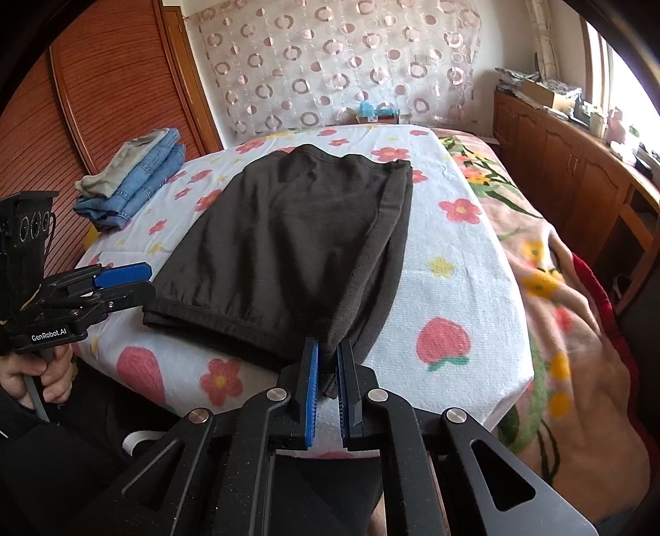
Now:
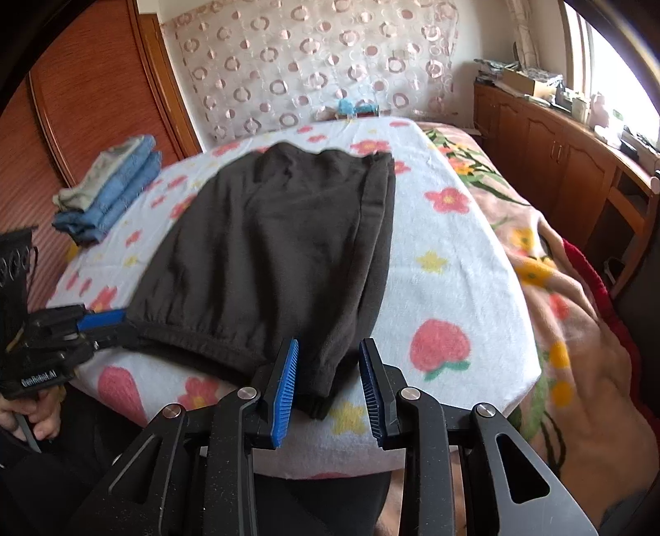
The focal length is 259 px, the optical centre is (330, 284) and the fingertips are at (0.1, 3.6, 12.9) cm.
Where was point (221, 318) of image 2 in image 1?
[248, 304]
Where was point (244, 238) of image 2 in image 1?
[270, 234]
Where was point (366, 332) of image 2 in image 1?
[378, 325]
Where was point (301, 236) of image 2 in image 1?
[323, 236]
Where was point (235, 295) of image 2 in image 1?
[262, 284]
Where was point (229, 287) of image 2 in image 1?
[256, 278]
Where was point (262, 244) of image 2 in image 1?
[287, 241]
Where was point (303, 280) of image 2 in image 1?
[324, 276]
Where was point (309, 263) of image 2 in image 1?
[330, 260]
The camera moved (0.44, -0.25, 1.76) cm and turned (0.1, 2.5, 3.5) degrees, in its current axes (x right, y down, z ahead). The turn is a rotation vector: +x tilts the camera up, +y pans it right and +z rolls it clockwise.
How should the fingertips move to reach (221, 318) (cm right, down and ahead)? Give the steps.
Same point in image 1: (248, 304)
Lens distortion: too large to triangulate
Depth by eye ≈ 14.2 cm
Right of the camera ≈ -6.4 cm
Down from the camera ≈ 2.0 cm
From the fingertips = (right, down, depth) - fingertips = (-6.4, 2.0, 14.2) - (0.1, 3.6, 12.9) = (-6.5, -1.6, 1.3) cm
Between the fingers? no
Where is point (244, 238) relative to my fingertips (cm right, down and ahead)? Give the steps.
Same point in image 1: (270, 234)
Lens distortion: too large to triangulate
Depth by eye ≈ 18.2 cm
Right of the camera ≈ -6.3 cm
Down from the camera ≈ -3.4 cm
From the fingertips = (right, down, depth) - fingertips = (-6.3, -3.4, 18.2) - (0.1, 3.6, 12.9) = (-6.4, -7.0, 5.3) cm
Between the fingers? no
